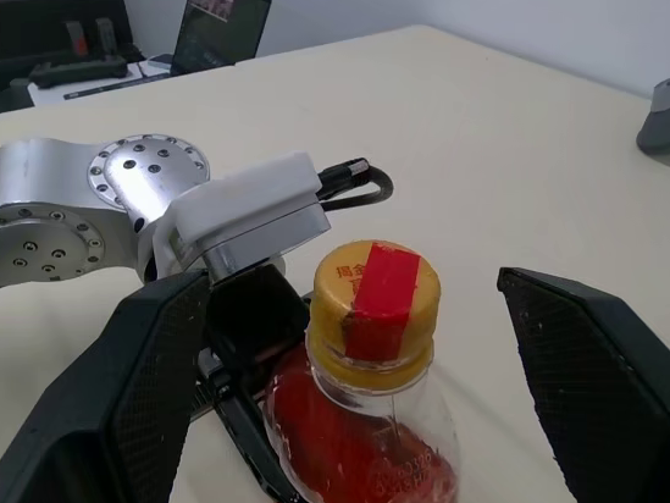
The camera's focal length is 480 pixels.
Can you tell how far the spot at (62,329) is from the camera? No need to be exact.
around 319 mm
Okay, the spot at (71,222) versus the spot at (123,325): which one's closer to the camera?
the spot at (123,325)
Is the spot at (294,331) further back in the scene than the spot at (214,194)? (Y/N)
Y
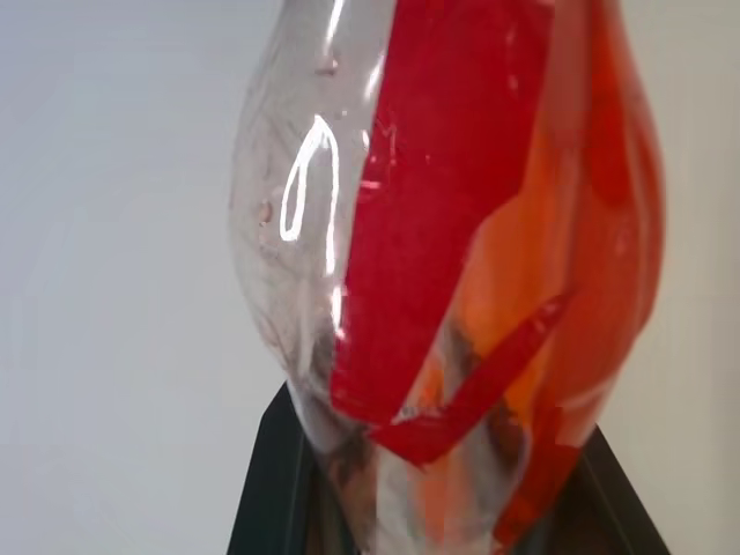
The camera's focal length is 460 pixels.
Can you tell how far the spot at (268,494) is from the camera? No need to be exact.
around 59 mm
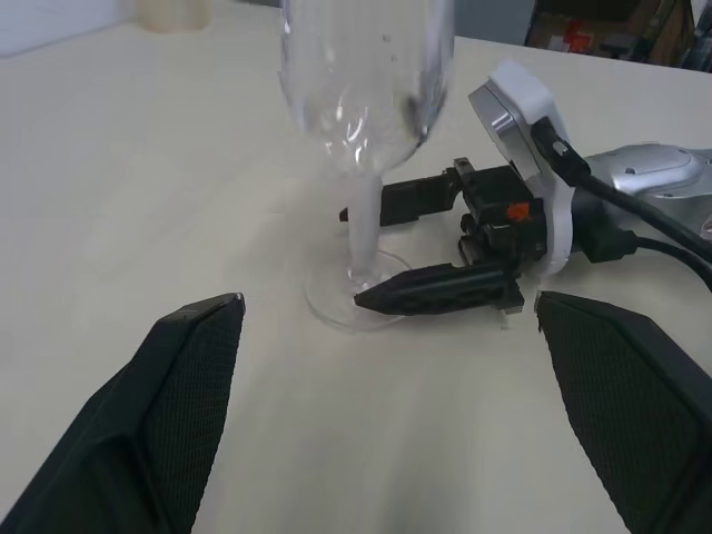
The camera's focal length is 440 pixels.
Can you tell how far the spot at (424,510) is from the camera? No need to be exact.
around 173 mm
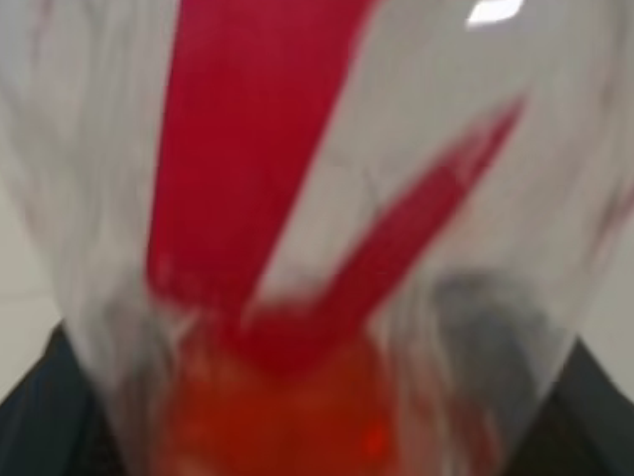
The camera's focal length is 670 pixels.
Can you tell how far the spot at (589,404) is from the camera? No need to be exact.
around 76 mm
